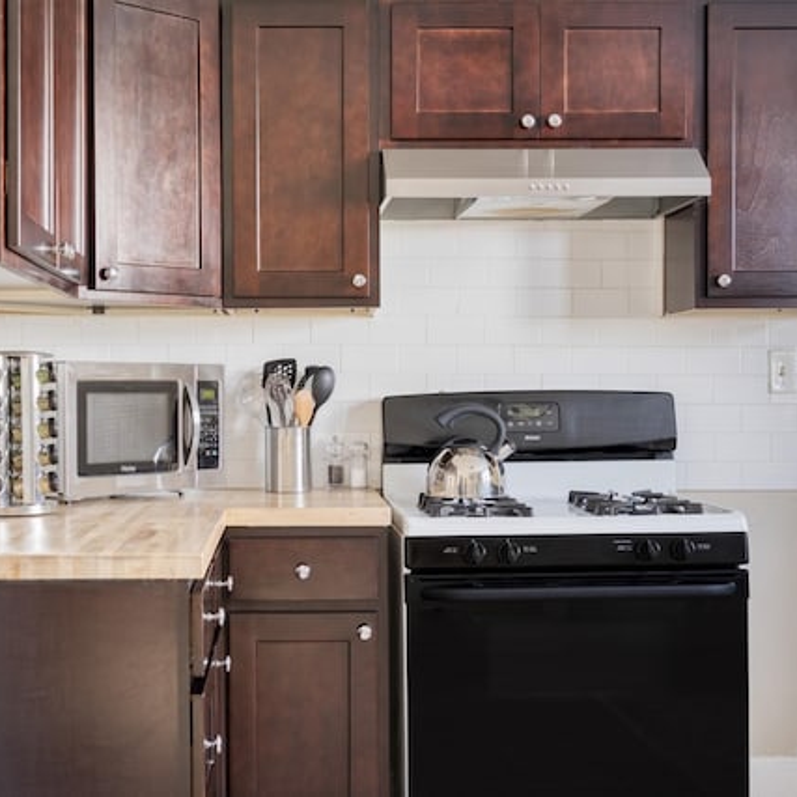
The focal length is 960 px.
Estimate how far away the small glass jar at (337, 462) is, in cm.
282.1
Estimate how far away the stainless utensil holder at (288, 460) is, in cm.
265.2
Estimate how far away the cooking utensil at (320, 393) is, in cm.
270.5
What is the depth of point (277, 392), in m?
2.72
